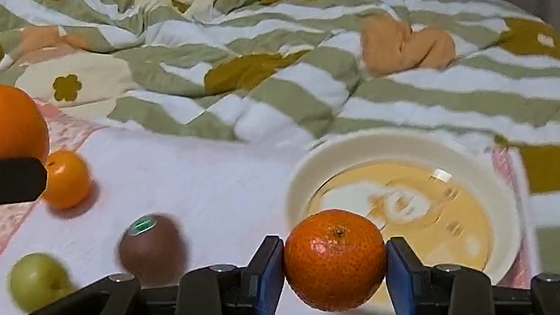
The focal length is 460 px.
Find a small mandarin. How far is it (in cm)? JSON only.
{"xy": [335, 265], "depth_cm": 13.0}
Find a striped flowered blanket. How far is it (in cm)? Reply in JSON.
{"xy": [264, 53], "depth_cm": 99.0}
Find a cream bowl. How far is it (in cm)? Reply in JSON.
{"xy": [499, 202], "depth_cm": 39.0}
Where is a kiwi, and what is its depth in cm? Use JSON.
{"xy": [152, 247], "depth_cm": 33.0}
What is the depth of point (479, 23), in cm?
107.5
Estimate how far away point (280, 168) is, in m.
0.46
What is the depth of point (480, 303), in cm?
8.2
